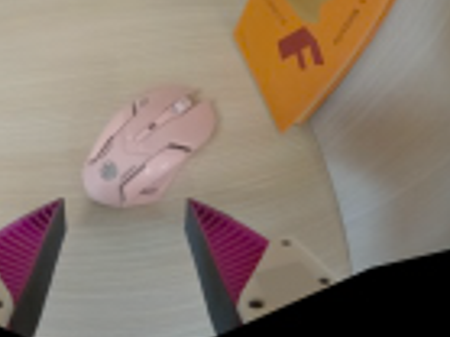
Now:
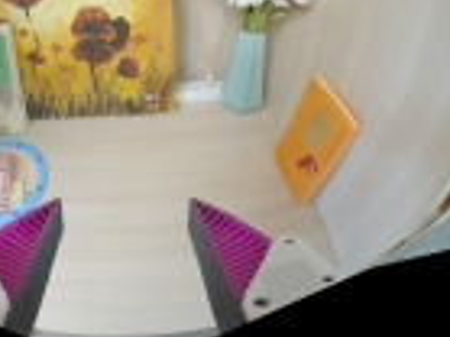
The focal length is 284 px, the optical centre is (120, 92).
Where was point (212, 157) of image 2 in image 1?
[121, 36]
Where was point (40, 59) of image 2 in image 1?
out of view
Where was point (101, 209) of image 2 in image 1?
out of view
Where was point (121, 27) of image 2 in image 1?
out of view
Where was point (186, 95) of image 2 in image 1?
out of view
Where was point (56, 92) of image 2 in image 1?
out of view
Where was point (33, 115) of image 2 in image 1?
out of view
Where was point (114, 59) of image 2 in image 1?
out of view
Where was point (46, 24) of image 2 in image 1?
out of view
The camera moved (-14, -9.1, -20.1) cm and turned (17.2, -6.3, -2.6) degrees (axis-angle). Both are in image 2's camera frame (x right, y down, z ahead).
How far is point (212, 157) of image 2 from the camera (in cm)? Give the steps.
Match in image 1: (121, 36)
Lens distortion: too large to triangulate
Depth: about 52.0 cm
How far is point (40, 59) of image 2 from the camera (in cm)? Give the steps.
Match in image 1: out of view, so can't triangulate
Depth: about 58.3 cm
